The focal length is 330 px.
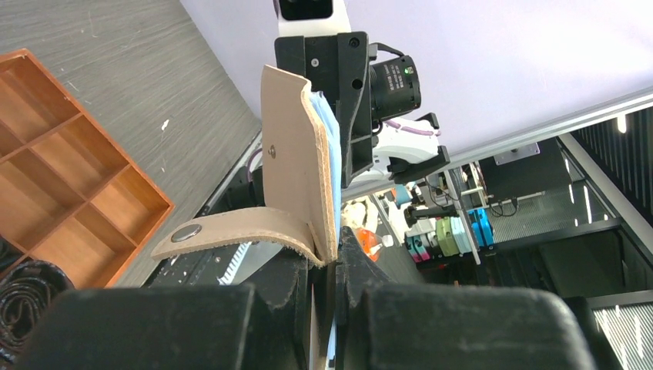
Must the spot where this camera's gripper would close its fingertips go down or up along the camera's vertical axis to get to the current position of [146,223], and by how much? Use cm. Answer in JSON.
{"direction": "down", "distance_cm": 3.5}

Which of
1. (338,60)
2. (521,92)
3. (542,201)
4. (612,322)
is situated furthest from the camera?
(542,201)

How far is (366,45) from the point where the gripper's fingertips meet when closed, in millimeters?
153

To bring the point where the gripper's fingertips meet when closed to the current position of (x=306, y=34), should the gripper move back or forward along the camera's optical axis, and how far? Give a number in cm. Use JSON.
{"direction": "forward", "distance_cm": 10.4}

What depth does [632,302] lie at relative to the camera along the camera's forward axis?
3.591 meters

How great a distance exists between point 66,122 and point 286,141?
1.376 ft

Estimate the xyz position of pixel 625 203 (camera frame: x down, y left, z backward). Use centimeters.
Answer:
(19.7, -370.3, -406.9)

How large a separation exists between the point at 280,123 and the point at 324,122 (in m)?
0.023

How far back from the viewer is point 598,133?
4.297 metres

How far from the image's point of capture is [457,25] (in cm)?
69.9

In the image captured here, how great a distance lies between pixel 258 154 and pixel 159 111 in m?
0.262

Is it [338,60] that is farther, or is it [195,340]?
[338,60]

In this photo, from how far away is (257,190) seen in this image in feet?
2.069

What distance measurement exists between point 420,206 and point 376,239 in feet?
2.238

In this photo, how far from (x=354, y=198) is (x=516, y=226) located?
4423mm

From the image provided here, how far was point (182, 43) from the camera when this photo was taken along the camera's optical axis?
0.707 meters

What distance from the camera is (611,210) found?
13.622ft

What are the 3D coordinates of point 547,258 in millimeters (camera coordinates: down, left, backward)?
(943, -2932, -4359)

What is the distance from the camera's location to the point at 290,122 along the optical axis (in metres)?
0.117

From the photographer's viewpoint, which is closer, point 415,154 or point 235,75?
point 415,154

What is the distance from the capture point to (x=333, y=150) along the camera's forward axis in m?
0.107

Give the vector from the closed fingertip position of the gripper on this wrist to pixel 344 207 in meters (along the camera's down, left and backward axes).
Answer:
(0.045, -0.059, -0.877)

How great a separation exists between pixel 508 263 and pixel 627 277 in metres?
1.251

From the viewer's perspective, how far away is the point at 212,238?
99 millimetres

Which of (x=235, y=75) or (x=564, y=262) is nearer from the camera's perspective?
(x=235, y=75)

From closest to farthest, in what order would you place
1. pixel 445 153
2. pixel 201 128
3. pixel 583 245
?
pixel 445 153, pixel 201 128, pixel 583 245

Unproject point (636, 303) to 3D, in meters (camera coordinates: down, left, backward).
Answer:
(1.250, -3.343, -3.554)
